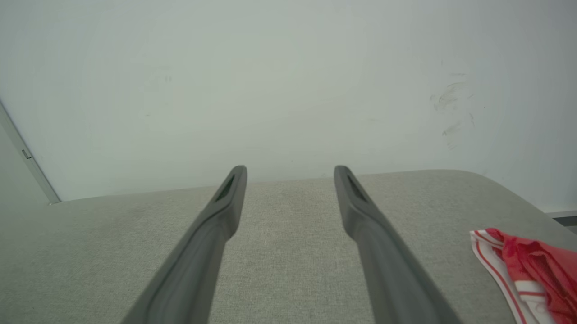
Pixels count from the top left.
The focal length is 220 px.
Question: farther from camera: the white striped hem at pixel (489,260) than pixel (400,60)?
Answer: Nope.

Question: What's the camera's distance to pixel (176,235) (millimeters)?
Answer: Estimated at 349 mm.

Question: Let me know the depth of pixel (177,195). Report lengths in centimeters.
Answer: Depth: 49.7 cm.

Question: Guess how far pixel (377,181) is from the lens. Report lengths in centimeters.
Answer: Depth: 44.1 cm.

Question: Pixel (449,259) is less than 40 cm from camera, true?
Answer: Yep.

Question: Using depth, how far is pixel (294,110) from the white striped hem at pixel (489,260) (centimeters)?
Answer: Around 49.7 cm, point to point.

